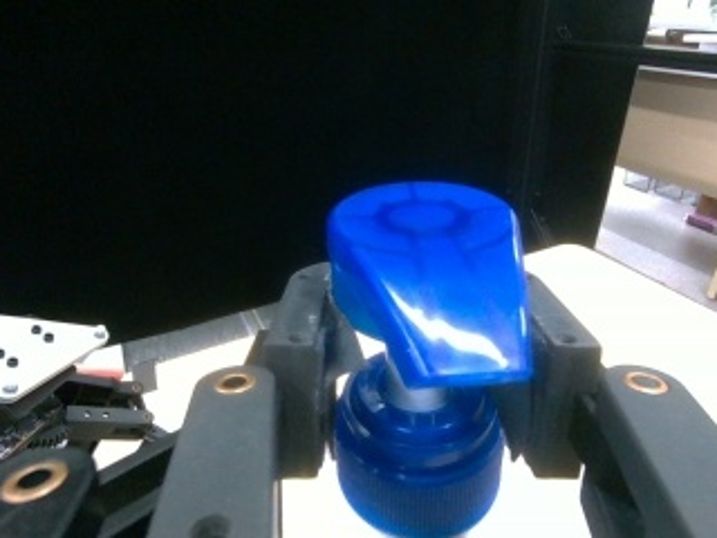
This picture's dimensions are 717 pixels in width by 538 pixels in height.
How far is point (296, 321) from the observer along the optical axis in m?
0.078

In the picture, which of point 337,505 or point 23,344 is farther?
point 337,505

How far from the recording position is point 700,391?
0.401m

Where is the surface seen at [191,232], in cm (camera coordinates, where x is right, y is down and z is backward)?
(-42.0, -9.3, -123.2)

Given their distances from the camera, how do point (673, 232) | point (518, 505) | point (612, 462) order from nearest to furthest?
point (612, 462), point (518, 505), point (673, 232)

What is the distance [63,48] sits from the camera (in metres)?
0.966

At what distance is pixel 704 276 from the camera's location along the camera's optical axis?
1.741m

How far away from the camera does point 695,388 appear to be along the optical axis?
1.323ft

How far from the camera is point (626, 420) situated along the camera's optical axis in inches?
2.35

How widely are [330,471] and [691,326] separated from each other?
0.381 meters

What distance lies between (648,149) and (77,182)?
1763mm

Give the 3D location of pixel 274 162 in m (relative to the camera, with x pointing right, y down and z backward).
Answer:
(-0.212, -0.269, -1.233)

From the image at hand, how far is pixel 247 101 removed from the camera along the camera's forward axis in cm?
114.5

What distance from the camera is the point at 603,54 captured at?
1178mm

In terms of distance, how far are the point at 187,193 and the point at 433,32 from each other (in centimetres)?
74.1

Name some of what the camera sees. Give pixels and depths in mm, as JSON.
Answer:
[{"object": "blue collar", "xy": [420, 456], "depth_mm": 72}]

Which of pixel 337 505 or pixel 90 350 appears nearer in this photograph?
pixel 90 350

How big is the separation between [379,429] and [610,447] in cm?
3.2
